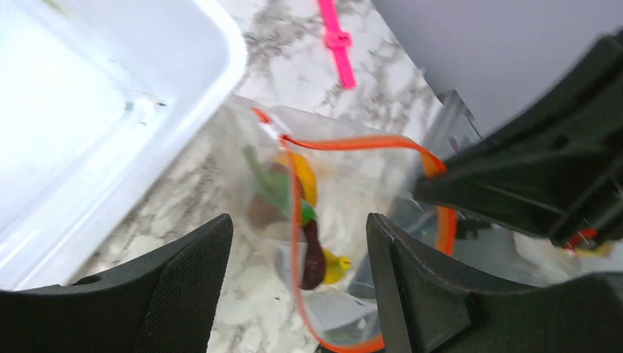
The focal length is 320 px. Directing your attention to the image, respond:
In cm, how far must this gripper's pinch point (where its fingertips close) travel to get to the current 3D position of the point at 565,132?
13.4

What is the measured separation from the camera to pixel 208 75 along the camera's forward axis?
0.274m

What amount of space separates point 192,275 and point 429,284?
0.227 ft

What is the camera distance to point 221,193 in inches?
15.20

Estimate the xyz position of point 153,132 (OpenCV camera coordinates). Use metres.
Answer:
(-0.179, -0.053, 0.351)

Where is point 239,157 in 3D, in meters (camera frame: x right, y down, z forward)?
(-0.096, -0.029, 0.405)

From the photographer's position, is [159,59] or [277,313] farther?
[277,313]

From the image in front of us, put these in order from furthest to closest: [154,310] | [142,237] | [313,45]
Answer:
[313,45] → [142,237] → [154,310]

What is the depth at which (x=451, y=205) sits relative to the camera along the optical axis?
0.652 feet

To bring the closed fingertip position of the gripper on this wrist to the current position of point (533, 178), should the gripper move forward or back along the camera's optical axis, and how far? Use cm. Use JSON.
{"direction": "forward", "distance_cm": 2.3}

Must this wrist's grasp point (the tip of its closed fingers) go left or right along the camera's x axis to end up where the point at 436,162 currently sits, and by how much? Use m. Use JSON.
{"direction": "right", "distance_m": 0.081}

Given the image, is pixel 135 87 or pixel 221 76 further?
pixel 135 87

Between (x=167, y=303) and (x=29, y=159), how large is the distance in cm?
30.7

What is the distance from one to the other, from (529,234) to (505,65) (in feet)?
1.776

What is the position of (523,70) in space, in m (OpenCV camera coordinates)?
(0.394, -0.206, 0.593)

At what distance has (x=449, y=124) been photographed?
0.679m

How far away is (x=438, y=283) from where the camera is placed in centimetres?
6.8

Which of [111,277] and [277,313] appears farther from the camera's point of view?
[277,313]

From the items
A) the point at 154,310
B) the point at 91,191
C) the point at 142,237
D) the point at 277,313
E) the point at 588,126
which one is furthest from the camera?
the point at 277,313

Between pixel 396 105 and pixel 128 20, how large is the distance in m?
0.438

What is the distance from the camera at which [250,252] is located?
39.7cm

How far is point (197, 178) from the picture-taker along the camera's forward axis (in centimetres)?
37.2

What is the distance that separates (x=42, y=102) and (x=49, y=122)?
0.019 meters

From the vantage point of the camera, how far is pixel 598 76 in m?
0.146

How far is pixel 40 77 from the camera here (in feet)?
0.982

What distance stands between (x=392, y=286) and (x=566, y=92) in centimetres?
14.0

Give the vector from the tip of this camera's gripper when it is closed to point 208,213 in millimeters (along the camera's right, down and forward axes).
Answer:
(-118, 20, 225)
